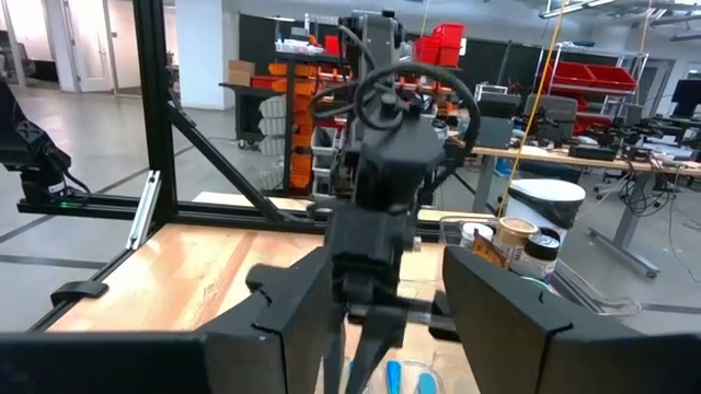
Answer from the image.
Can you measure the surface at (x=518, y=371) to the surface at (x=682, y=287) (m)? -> 3.2
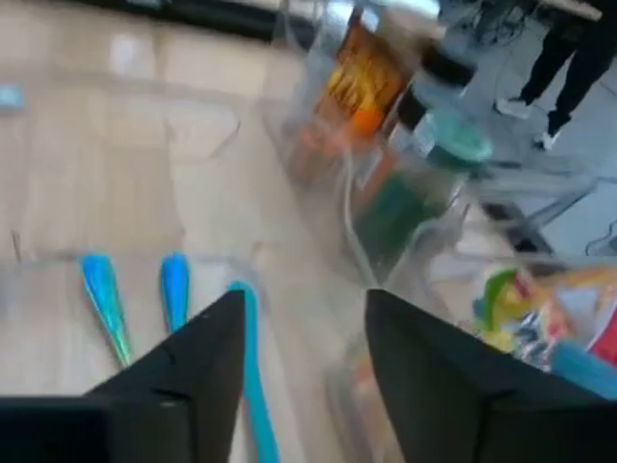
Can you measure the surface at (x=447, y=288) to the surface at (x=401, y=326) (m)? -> 0.3
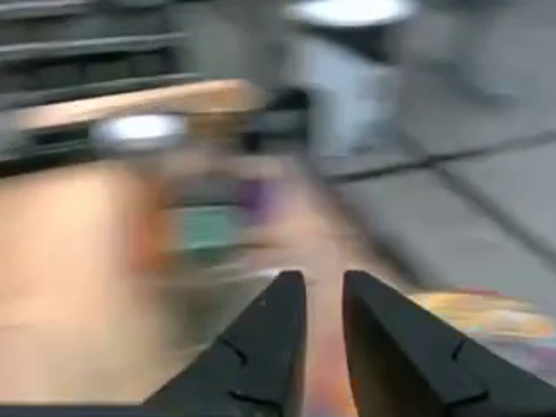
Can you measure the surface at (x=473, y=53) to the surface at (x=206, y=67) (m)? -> 1.7
